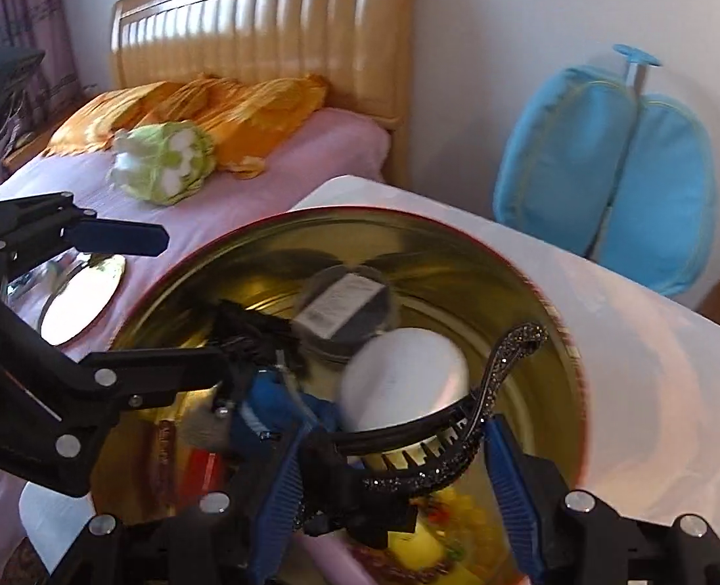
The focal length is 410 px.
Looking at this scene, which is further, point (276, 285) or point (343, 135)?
point (343, 135)

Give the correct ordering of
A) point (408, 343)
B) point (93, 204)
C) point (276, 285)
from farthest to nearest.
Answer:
point (93, 204), point (276, 285), point (408, 343)

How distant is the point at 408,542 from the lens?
0.175 meters

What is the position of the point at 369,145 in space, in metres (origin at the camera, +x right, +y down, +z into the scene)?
(0.019, -0.389, 1.016)

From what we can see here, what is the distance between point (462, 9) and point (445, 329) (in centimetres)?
97.0

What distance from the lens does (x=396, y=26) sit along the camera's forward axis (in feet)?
2.947

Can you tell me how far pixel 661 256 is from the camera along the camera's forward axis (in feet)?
1.929

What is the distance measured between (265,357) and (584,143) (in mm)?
643

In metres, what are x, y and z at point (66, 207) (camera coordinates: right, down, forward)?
(-0.164, -0.050, 0.176)

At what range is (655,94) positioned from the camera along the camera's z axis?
511 millimetres

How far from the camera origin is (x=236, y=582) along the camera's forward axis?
5.8 cm

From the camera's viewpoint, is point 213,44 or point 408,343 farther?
point 213,44

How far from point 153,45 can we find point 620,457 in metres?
2.101

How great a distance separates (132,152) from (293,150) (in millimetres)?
419

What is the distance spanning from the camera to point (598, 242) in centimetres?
69.6

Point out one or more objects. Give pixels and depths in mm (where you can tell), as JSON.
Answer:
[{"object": "hair clip", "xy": [437, 464], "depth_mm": 114}, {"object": "tin", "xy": [566, 449]}]

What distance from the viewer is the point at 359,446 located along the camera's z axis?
12.6 centimetres

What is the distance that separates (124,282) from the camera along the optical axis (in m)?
0.703
